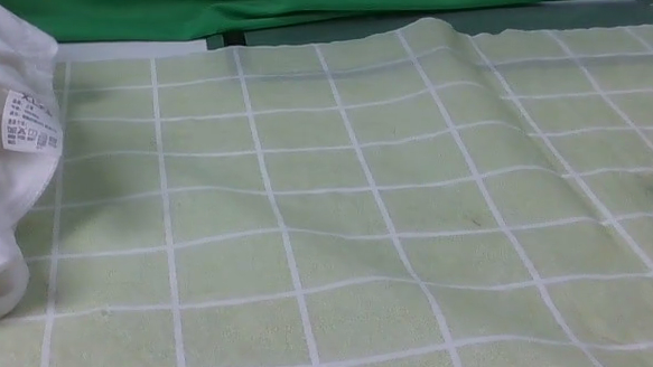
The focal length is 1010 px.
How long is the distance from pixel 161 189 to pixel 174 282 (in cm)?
7.1

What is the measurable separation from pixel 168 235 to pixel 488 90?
0.212 m

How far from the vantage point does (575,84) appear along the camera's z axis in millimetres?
560

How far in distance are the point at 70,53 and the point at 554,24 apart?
0.951 ft

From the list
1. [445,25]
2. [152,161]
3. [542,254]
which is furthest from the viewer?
[445,25]

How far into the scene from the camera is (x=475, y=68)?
56.9 cm

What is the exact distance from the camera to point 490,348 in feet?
1.187

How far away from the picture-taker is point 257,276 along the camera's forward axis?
0.394 meters

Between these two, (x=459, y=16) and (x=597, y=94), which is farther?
(x=459, y=16)

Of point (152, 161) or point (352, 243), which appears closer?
point (352, 243)

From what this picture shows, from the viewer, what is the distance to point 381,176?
0.468m

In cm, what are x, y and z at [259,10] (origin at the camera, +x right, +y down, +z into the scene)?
(-4.0, -10.2, 60.1)

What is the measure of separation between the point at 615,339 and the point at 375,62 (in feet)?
0.801

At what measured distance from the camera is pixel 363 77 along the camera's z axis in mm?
553

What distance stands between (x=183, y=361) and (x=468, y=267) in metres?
0.126

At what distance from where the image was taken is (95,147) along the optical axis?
47.7cm

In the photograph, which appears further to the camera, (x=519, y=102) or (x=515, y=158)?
(x=519, y=102)

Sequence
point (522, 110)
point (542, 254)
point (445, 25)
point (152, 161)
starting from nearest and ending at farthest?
point (542, 254)
point (152, 161)
point (522, 110)
point (445, 25)

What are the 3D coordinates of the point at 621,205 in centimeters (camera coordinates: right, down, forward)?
(12.8, 1.0, 45.5)

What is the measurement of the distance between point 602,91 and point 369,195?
17.0 centimetres

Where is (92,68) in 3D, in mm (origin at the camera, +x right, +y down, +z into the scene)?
(-129, -64, 554)

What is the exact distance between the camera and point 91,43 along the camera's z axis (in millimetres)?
586

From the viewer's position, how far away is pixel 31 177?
39.3cm
